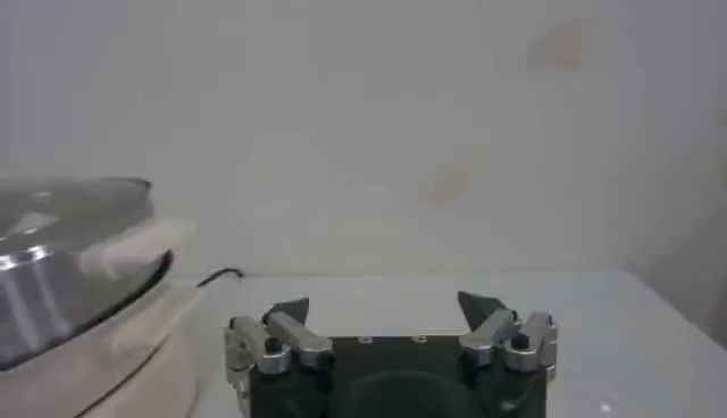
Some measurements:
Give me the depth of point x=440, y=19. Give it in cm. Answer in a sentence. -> Its depth is about 48.8 cm.
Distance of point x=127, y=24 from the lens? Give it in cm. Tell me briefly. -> About 53.1 cm.
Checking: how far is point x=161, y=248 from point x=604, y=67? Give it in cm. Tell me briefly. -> 55.2 cm
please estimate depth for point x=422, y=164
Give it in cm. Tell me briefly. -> 55.2 cm.
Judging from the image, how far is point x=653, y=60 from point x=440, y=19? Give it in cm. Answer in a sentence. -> The distance is about 27.9 cm.
